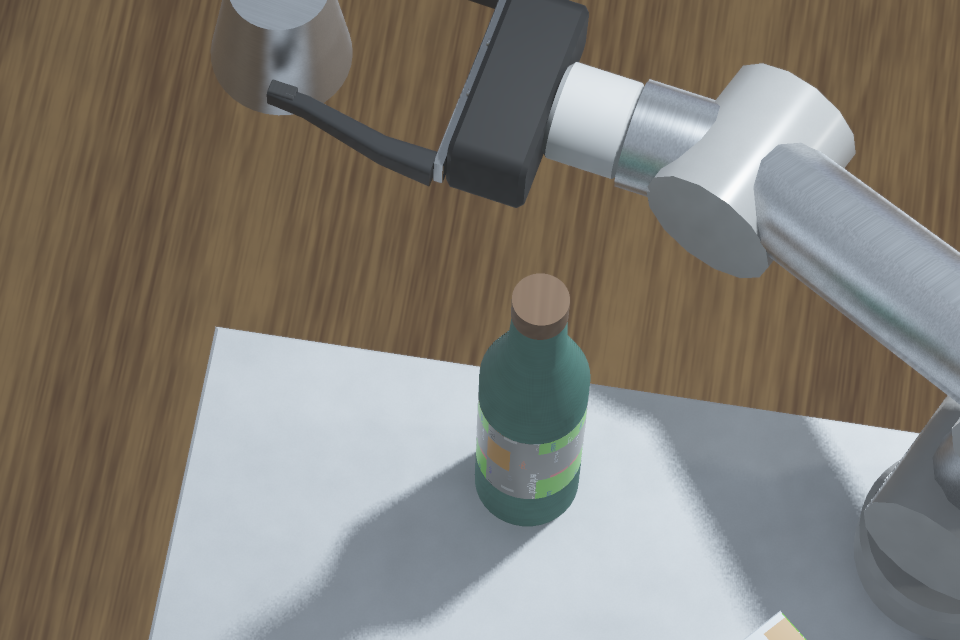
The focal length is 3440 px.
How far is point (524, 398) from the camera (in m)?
1.828
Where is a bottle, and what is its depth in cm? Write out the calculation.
Position in the image: (532, 409)
Edge pixels: (478, 396), (587, 402)
Span in pixels = √((587 − 478)² + (402 − 396)²) = 109 px
True span ≈ 5.9 cm
Distance = focal length × true span ÷ span in pixels = 3440 × 5.9 ÷ 109 = 186.2 cm
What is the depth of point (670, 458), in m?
1.986
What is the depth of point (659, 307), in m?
3.017
